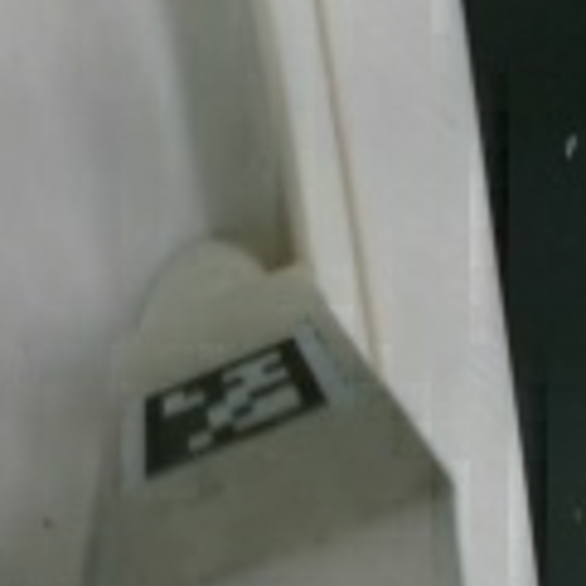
Prompt: What distance is there between the spot at pixel (x=409, y=293) and the spot at pixel (x=239, y=108)?
A: 2 cm
B: 4 cm
Response: B

Prompt: Give me the depth of the spot at pixel (x=549, y=559).
A: 10 cm
B: 17 cm
Response: B

Prompt: Depth comparison between the spot at pixel (x=365, y=200) and the spot at pixel (x=244, y=176): which is farther?
A: the spot at pixel (x=365, y=200)
B: the spot at pixel (x=244, y=176)
Response: B

Prompt: Work out how far the spot at pixel (x=409, y=293) is from the camera's viewpoint.
A: 24 cm
B: 13 cm
Response: B

